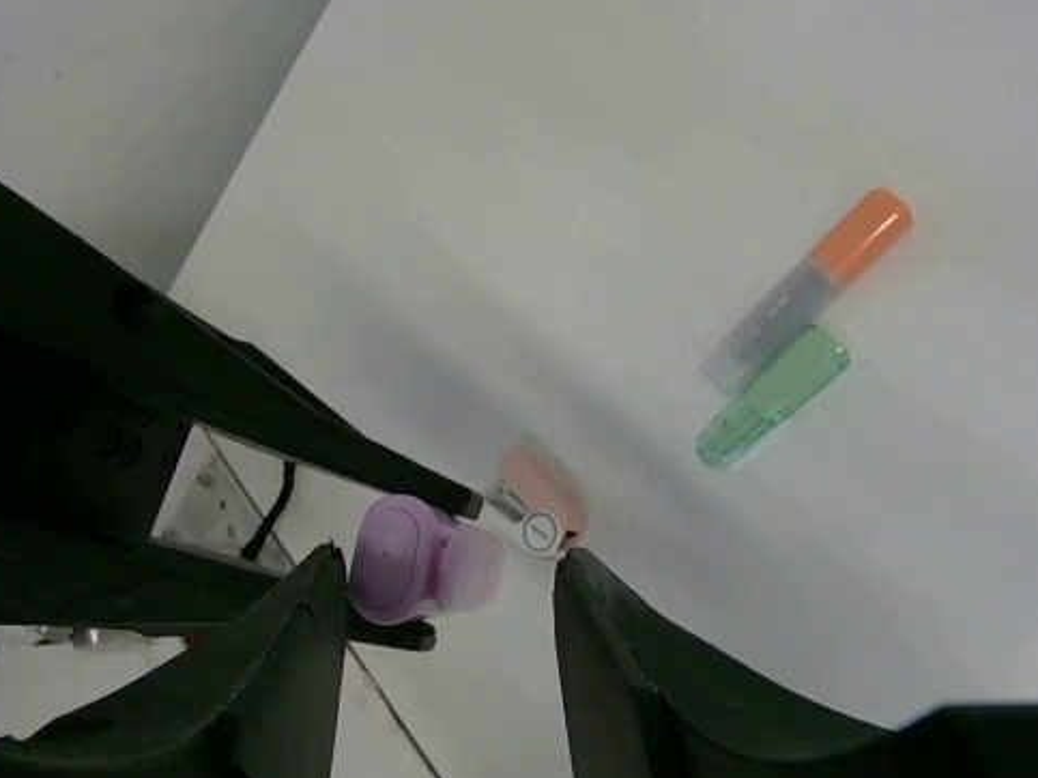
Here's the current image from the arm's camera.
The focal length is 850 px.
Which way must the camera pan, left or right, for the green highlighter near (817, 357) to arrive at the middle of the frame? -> Right.
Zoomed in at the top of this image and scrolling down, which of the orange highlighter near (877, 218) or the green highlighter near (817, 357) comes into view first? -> The orange highlighter.
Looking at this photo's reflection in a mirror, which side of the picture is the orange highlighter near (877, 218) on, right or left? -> Left.
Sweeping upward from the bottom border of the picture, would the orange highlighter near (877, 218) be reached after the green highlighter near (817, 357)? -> Yes.
